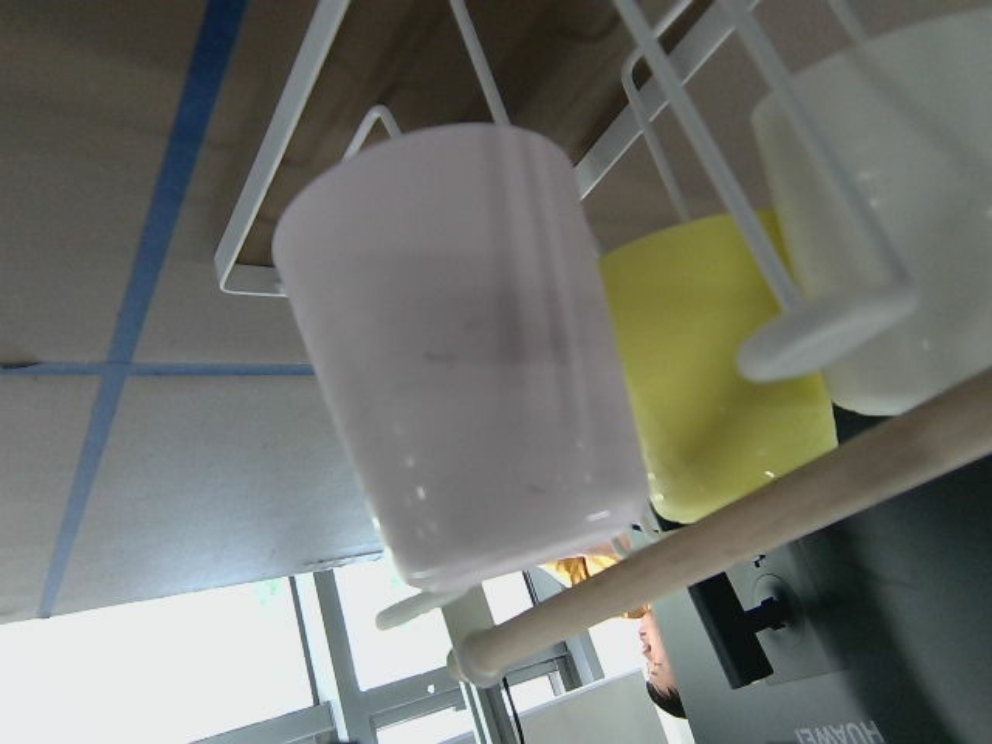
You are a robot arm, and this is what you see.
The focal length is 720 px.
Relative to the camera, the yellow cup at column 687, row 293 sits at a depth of 20.2 centimetres.
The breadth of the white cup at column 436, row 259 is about 6.2 centimetres.
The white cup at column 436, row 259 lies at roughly 13.6 centimetres from the camera.
